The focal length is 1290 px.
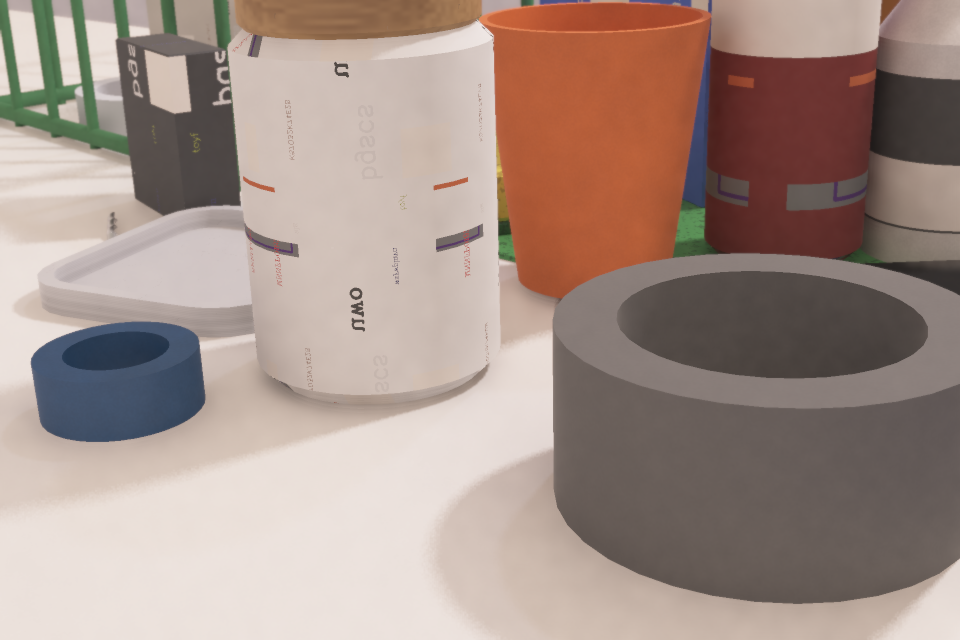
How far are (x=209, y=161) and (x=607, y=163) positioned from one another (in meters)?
0.211

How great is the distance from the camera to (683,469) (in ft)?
0.936

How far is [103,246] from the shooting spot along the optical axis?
0.525 metres

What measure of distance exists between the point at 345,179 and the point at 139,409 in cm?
9.1

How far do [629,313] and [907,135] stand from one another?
19.9 cm

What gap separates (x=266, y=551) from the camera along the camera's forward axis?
31.7cm

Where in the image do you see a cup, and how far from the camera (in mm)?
(594, 133), 443 mm

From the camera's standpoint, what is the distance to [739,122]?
48.2 centimetres

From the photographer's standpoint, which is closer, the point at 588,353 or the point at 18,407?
the point at 588,353

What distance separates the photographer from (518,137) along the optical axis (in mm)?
458

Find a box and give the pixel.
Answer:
[178,122]

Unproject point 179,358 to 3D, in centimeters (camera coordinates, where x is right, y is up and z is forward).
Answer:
(-9.0, -1.2, 38.7)

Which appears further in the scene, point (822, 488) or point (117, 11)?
point (117, 11)

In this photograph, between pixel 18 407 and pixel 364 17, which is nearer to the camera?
pixel 364 17

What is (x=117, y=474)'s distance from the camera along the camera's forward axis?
358 mm

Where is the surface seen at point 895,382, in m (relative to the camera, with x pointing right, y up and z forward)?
(0.091, -0.014, 0.283)

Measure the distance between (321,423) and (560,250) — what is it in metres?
0.125

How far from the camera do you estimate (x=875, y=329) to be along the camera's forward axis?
34.4 cm

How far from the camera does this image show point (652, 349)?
0.356 meters
